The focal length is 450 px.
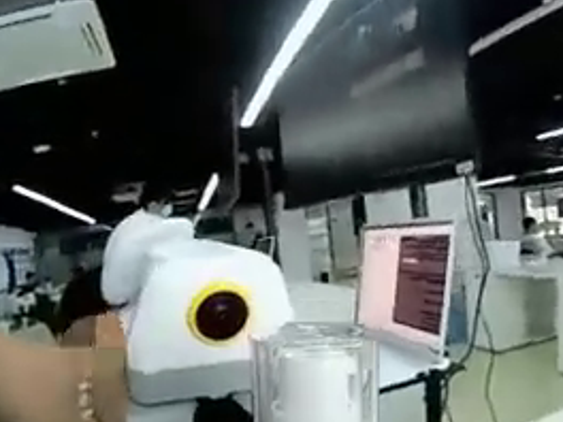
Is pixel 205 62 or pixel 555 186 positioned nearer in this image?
pixel 205 62

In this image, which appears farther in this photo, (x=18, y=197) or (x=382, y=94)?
(x=18, y=197)

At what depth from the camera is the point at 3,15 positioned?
6.816 feet

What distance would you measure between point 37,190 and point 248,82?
3.40 meters

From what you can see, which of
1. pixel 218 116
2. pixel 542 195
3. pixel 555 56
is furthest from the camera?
pixel 542 195

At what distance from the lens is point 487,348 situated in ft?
11.14

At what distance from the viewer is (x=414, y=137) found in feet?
2.20

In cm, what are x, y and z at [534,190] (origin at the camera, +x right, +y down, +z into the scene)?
(316.1, -38.8, 510.1)

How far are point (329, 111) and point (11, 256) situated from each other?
5626 mm

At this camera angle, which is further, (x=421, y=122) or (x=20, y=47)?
(x=20, y=47)

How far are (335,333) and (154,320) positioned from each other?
0.10m

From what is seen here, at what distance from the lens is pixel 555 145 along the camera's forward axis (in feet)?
16.35

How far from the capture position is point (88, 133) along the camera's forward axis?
14.523 ft

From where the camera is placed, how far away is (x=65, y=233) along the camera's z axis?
5463 millimetres

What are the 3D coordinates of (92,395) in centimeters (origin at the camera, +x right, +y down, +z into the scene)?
(-11.0, 9.9, 22.6)

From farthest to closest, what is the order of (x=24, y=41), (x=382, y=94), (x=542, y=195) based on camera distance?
(x=542, y=195) → (x=24, y=41) → (x=382, y=94)

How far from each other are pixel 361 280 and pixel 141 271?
0.86 m

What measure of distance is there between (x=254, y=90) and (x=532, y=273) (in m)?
2.77

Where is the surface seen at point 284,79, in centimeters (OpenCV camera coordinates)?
(0.3, -33.6, 111.6)

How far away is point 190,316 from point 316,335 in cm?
8.6

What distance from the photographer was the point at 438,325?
2.311ft

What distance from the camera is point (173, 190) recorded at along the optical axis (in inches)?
216.62

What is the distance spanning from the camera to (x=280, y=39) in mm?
3251
